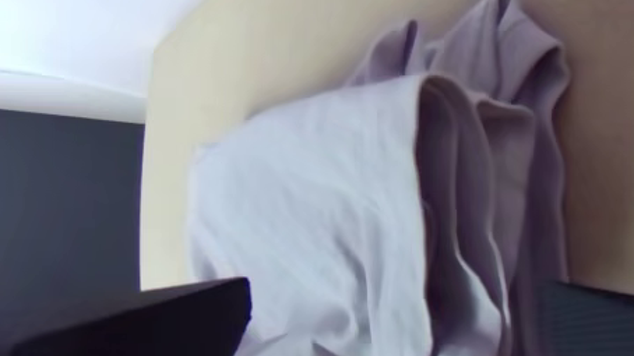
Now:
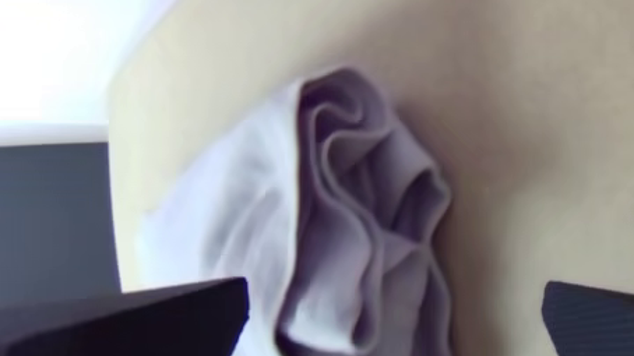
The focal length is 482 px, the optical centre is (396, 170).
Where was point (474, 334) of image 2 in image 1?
[586, 203]
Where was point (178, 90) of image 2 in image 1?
[256, 31]
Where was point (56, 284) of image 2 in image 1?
[62, 255]
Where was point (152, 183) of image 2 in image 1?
[208, 128]
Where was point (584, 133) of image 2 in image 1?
out of view
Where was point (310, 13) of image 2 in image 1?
out of view
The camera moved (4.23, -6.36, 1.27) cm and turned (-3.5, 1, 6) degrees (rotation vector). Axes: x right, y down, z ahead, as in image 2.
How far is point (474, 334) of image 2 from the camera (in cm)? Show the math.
In image 1: (586, 203)
Lens distortion: too large to triangulate
Estimated depth ≈ 16.2 cm
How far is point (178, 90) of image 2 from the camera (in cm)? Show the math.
In image 1: (256, 31)
Lens distortion: too large to triangulate
Estimated depth ≈ 37.0 cm
